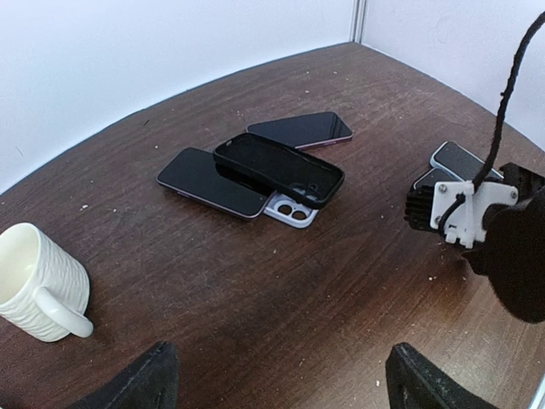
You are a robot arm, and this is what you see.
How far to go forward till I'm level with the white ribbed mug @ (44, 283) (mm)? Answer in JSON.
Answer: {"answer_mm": 78}
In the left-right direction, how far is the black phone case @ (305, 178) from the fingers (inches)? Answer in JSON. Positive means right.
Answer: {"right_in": 1.0}
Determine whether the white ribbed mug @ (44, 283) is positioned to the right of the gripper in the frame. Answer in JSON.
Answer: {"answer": false}
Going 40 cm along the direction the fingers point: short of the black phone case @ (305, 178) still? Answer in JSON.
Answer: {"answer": false}
